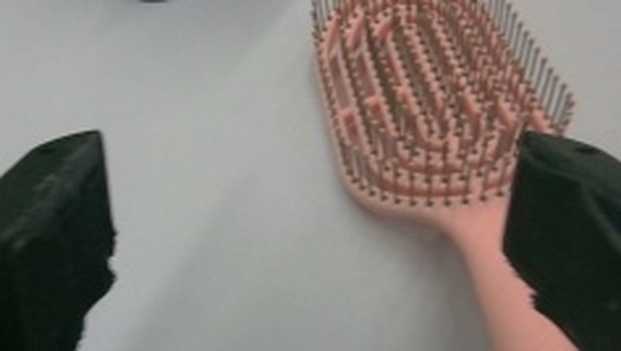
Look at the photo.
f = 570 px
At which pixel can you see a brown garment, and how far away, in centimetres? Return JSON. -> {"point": null, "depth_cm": null}
